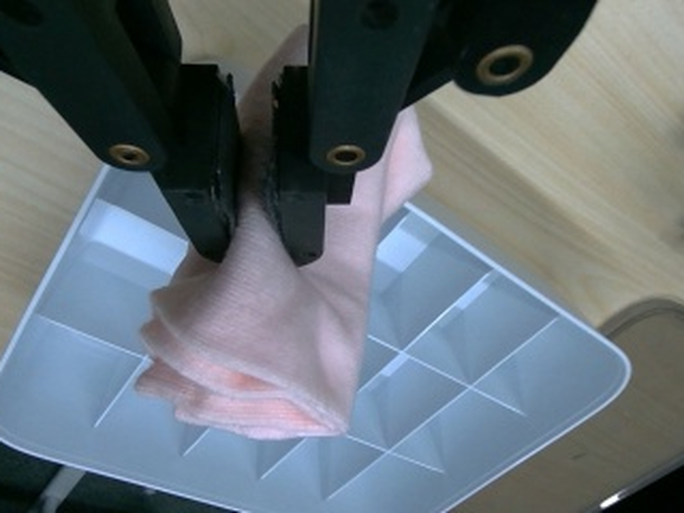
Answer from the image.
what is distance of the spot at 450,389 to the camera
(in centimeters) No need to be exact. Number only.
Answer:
31
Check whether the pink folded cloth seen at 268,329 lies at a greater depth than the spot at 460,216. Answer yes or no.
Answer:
no
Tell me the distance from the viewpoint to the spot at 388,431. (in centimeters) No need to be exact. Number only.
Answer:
34
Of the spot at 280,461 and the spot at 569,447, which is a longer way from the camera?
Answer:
spot at 569,447
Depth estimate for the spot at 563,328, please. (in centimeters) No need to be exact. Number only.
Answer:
33
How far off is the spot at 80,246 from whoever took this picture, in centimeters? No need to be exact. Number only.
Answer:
25
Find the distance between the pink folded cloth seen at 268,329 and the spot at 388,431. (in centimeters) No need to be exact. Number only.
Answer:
28
